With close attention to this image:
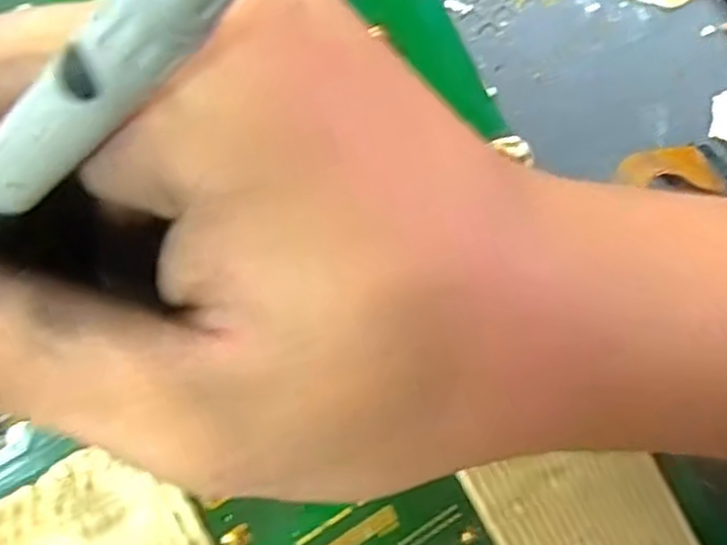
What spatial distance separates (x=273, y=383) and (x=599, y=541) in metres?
0.114

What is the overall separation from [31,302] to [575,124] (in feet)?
0.635

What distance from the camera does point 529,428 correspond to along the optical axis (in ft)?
0.380

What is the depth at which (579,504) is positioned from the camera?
0.179 m

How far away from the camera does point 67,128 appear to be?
0.088 meters

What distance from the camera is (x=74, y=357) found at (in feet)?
0.310

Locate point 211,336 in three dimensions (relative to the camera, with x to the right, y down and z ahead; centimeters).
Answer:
(-2.0, 0.8, 9.9)

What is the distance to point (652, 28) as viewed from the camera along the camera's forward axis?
25.2cm

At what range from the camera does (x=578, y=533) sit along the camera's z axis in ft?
0.587

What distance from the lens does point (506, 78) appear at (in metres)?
0.245

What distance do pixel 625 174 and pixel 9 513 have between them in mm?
170

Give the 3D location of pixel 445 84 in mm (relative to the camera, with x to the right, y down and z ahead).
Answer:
(18, -44, 171)

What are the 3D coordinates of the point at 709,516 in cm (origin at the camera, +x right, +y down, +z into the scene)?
(8.2, 5.7, 18.9)

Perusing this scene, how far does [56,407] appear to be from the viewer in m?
0.096

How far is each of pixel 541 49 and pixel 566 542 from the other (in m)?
0.153

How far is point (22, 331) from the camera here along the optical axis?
92mm

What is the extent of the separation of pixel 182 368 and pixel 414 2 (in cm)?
10.8
